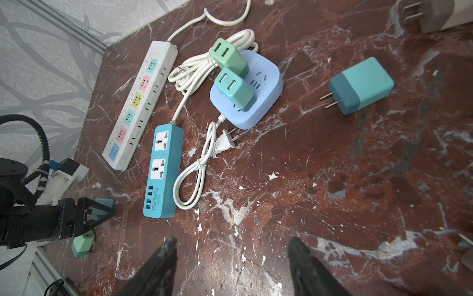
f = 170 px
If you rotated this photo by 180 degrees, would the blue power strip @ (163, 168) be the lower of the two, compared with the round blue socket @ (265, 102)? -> No
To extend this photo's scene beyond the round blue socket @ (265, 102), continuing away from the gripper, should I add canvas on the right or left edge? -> Right
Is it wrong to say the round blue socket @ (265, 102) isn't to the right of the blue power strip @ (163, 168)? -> Yes
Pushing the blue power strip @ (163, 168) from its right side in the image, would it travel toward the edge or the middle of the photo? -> The edge
